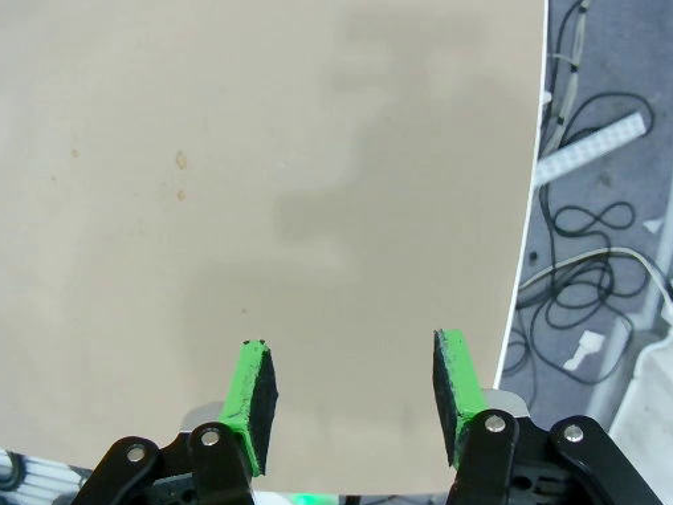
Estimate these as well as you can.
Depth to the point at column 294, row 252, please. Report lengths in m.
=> The camera is 0.306 m from the point at column 294, row 252.
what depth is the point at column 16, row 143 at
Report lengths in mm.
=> 277 mm from the camera.
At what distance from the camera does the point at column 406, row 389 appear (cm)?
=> The depth is 34.5 cm.
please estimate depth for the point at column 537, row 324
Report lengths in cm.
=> Estimated at 131.8 cm.
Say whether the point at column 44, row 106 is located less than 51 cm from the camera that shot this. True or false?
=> True.
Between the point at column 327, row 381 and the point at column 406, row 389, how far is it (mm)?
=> It's about 59 mm.
